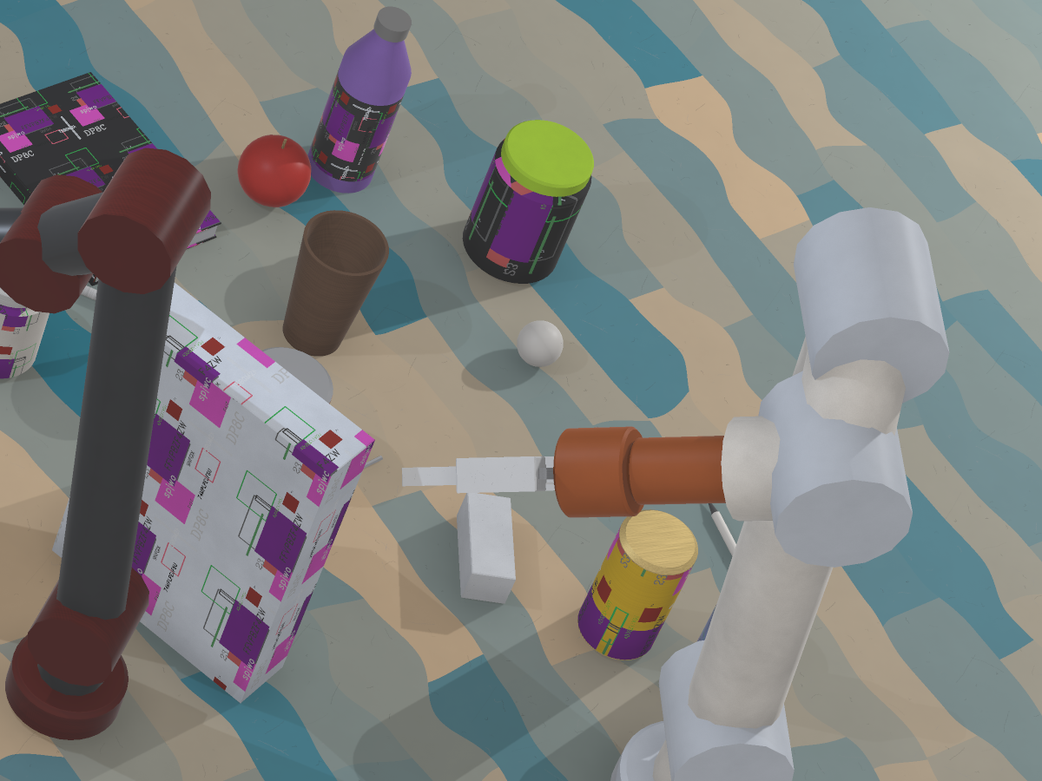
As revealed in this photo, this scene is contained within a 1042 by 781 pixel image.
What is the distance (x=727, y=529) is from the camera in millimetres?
3510

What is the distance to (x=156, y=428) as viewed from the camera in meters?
3.141

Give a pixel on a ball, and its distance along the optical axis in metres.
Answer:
[539,344], 3.553 metres

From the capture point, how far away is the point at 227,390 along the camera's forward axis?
307.2 cm

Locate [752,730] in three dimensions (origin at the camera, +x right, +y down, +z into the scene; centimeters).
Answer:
(17.6, 25.9, 317.8)

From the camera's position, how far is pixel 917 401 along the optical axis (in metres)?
3.689

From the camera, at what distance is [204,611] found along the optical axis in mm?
3218

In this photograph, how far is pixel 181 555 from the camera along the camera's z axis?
320.0 cm

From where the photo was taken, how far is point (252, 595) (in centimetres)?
317.3

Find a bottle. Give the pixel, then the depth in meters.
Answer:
[362,105], 3.574 meters

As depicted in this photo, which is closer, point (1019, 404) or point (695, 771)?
point (695, 771)

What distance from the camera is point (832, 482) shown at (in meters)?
2.803

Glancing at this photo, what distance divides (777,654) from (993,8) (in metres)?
1.158

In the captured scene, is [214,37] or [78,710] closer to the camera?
[78,710]

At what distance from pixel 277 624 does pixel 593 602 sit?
0.302 meters

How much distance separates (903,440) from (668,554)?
0.410m

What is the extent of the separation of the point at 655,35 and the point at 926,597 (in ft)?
2.191

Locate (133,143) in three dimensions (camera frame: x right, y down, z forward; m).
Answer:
(-0.334, -0.213, 3.591)

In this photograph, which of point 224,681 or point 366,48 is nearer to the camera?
point 224,681
